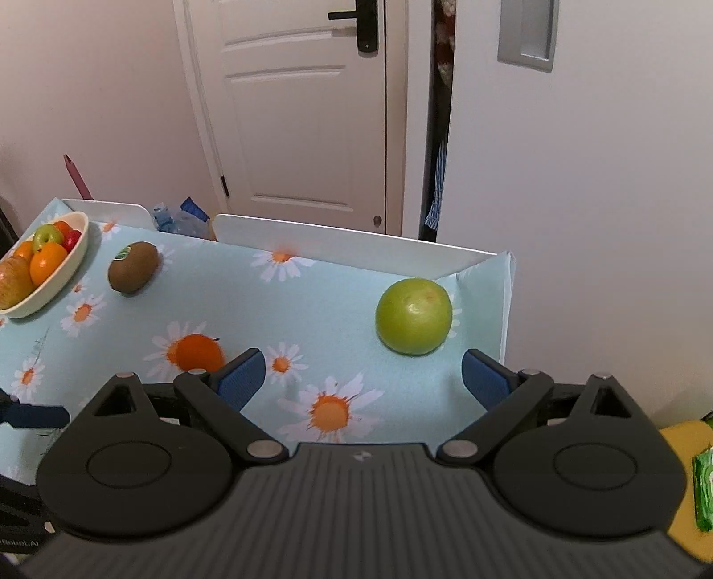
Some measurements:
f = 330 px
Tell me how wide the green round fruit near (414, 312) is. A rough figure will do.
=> 5 centimeters
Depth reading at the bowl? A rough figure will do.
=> 35 centimeters
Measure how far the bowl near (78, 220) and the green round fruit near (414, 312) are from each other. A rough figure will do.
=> 48 centimeters
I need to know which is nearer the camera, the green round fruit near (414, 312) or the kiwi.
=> the green round fruit
